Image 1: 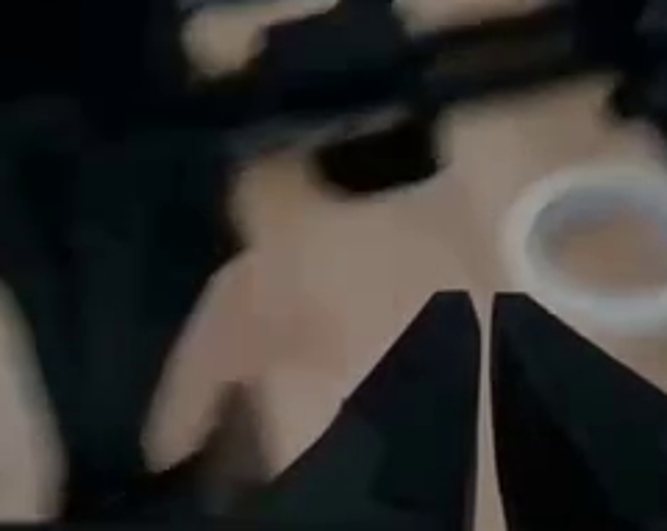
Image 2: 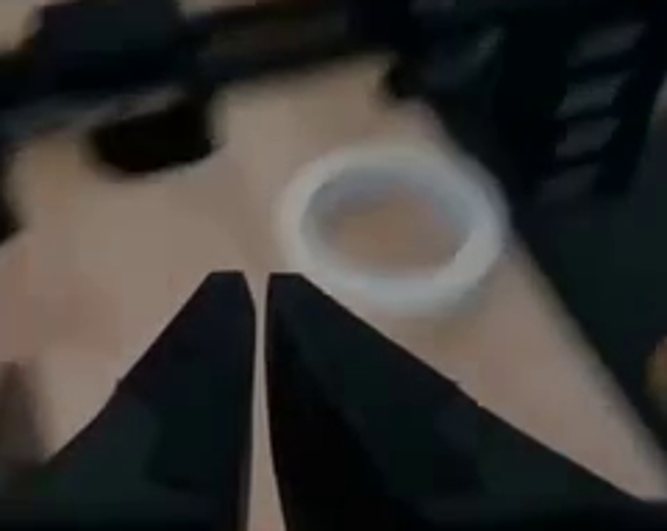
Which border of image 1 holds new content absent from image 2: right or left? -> Left.
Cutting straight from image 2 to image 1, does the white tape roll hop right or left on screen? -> Right.
